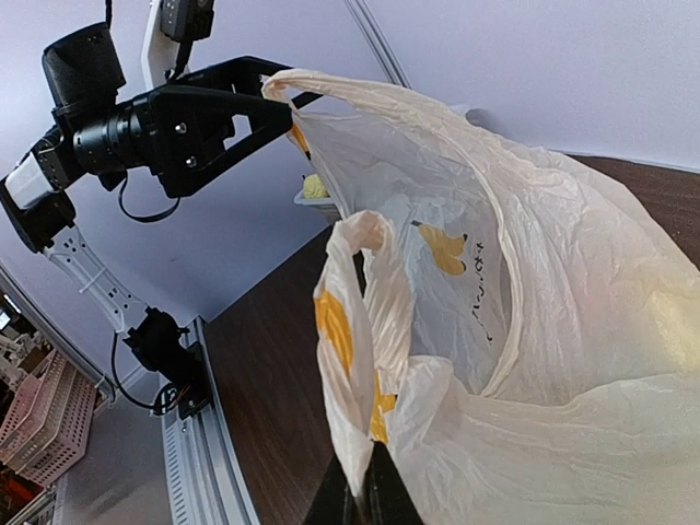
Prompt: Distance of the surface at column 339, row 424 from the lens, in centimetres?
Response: I'd estimate 8.3 centimetres.

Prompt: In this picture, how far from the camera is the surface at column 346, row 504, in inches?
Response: Close to 2.5 inches.

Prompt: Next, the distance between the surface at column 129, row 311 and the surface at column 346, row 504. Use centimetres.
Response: The distance is about 56.1 centimetres.

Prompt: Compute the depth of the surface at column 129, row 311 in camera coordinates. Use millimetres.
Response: Depth: 501 millimetres.

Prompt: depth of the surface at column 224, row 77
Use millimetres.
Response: The depth is 246 millimetres.

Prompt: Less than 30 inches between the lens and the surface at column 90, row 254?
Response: Yes.

